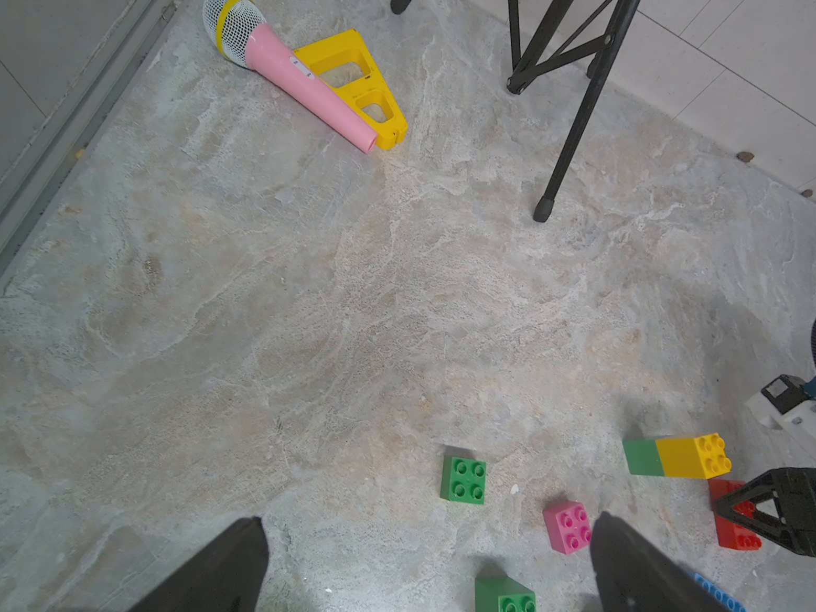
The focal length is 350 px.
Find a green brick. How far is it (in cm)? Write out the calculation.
Location: (504, 601)
Endpoints: (475, 603), (536, 603)
Apparent span = 536 - 475 = 61 px
Physical span ≈ 4.6 cm
Depth = focal length × physical span / apparent span = 350 × 4.6 / 61 = 26.4 cm
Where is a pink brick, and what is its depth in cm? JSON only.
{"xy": [567, 523], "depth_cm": 30.4}
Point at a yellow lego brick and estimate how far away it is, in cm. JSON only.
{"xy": [693, 457], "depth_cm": 31.2}
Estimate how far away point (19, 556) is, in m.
0.205
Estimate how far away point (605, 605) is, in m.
0.086
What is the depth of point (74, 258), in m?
0.255
